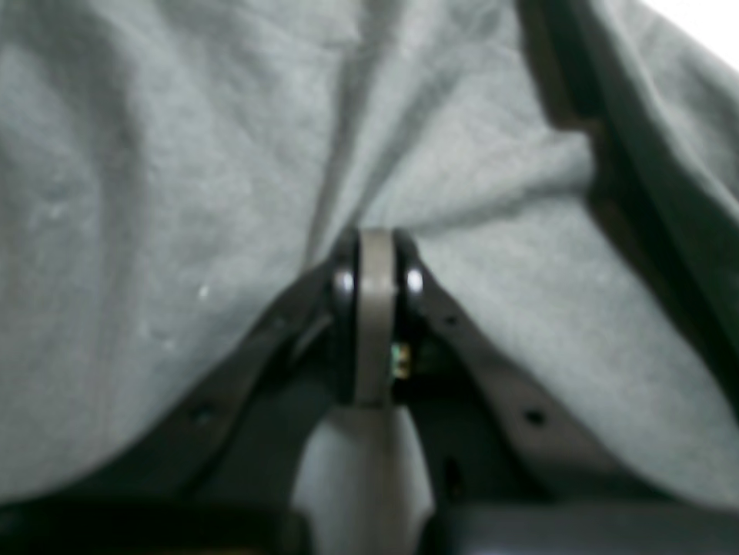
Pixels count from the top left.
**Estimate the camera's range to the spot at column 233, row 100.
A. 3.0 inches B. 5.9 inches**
B. 5.9 inches

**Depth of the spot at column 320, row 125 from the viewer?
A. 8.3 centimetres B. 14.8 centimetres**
B. 14.8 centimetres

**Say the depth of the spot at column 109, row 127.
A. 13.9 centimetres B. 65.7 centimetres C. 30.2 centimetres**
A. 13.9 centimetres

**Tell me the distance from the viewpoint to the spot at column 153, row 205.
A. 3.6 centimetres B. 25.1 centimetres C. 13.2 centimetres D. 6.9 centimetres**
C. 13.2 centimetres

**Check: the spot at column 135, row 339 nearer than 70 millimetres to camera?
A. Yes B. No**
B. No

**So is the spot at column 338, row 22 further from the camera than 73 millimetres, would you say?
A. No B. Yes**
B. Yes

